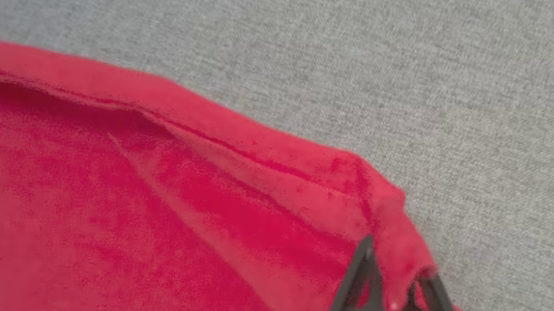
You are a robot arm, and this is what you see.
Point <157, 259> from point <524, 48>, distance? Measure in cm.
~14.3cm
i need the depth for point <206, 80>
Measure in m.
Approximately 0.181m.
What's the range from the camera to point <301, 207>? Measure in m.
About 0.145m from the camera.
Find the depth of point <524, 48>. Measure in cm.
About 15.8cm.
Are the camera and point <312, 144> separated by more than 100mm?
yes
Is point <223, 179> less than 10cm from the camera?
no
